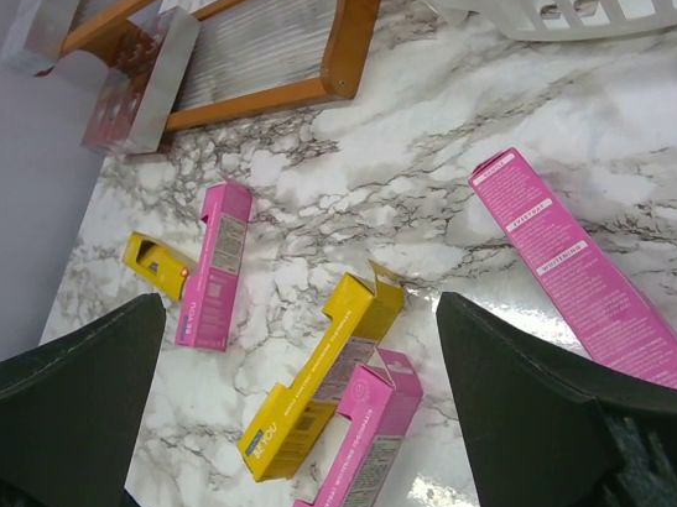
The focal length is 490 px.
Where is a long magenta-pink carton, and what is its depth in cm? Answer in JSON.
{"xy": [211, 289], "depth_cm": 45.1}
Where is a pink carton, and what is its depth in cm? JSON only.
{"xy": [615, 323], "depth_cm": 21.9}
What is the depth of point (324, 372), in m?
0.324
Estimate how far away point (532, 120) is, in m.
0.316
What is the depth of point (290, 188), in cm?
46.2
